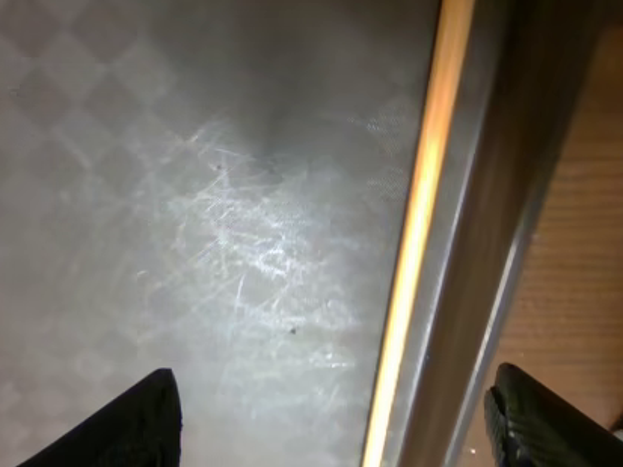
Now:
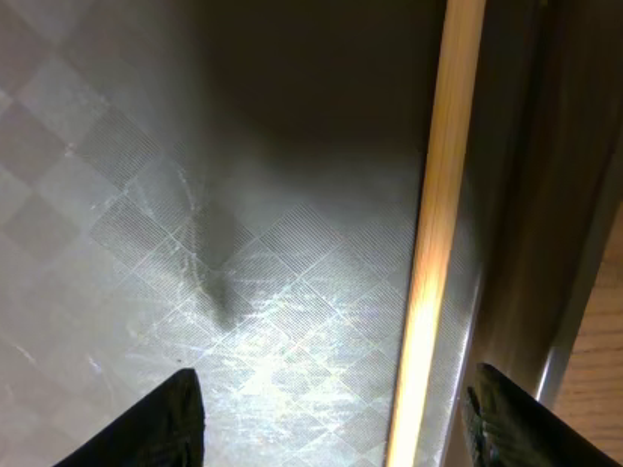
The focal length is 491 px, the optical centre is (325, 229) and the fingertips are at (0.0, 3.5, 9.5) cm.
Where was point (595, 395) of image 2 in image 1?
[577, 223]
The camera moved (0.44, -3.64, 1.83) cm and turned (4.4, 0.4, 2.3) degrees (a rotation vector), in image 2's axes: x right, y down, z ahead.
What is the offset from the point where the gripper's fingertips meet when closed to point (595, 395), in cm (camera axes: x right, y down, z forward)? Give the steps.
In image 1: (577, 223)
Lens distortion: small
With the camera's turn undone = (577, 223) rotated by (-4.4, -0.4, -2.3) degrees = (573, 251)
Parallax in y = 251 - 395 = -144 px
Pixels from centre = 251 - 229 = 22 px
Depth = (focal length · move down - pixels from centre · move ahead) / parallax = (491 · (-3.64) - 22 · 1.83) / (-144) = (-1787.24 - 40.26) / (-144) = -1827.5 / (-144) = 12.7 cm
Right of the camera = (x - centre x) · depth / focal length = (595 - 325) · 12.7 / 491 = 7.0 cm
Down from the camera = (y - centre y) · depth / focal length = (395 - 229) · 12.7 / 491 = 4.3 cm
Offset = (right, down, depth) - fingertips = (7.0, 4.3, 12.7) - (0.0, 3.5, 9.5) = (7.0, 0.8, 3.2) cm
Between the fingers? no
